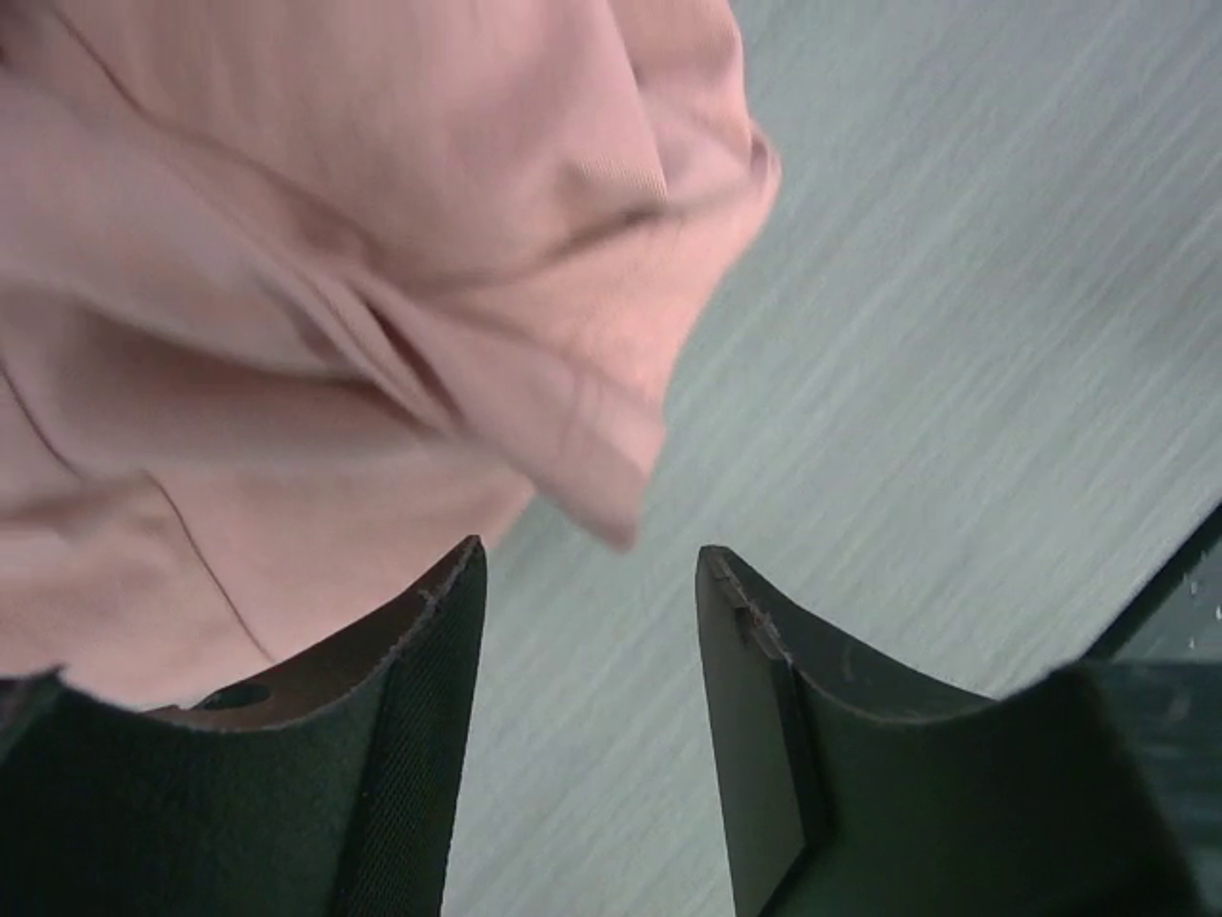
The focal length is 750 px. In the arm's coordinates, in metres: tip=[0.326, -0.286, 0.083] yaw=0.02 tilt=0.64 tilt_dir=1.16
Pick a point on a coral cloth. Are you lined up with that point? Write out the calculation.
Coral cloth: pixel (270, 425)
Spot straight below the gripper: (553, 496)
Offset right in the picture ≈ -0.064 m
Offset up in the picture ≈ 0.018 m
Picture right, in the arm's axes = (cos(yaw), sin(yaw)) = (cos(0.02), sin(0.02)) = (1.000, 0.020)
Picture up, in the arm's axes = (-sin(yaw), cos(yaw)) = (-0.020, 1.000)
Move = offset right × picture right + offset up × picture up = -0.064 × (1.000, 0.020) + 0.018 × (-0.020, 1.000) = (-0.064, 0.017) m
Goal = tip + move = (0.326, -0.286) + (-0.064, 0.017) = (0.262, -0.269) m
Distance to move = √((-0.064)² + 0.017²) = 0.066 m
Lined up (within 0.02 m)? 0.066 ≥ 0.02, so no
